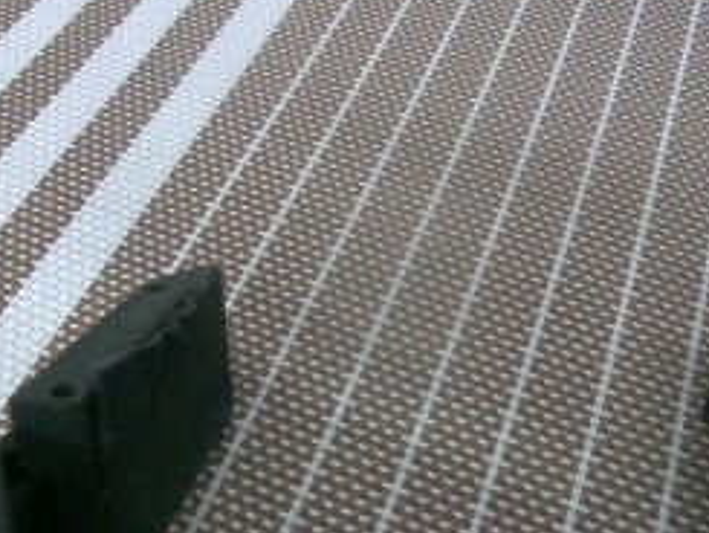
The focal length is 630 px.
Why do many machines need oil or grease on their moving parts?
It reduces friction so the parts move smoothly and wear out more slowly.
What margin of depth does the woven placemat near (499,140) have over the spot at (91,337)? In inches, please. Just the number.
2.2
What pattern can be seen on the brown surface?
It has white stripes, some thin and some wide, over a speckled weave.
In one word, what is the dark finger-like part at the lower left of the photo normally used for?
Gripping
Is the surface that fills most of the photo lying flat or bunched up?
It is lying flat.
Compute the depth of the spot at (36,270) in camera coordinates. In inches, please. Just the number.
4.7
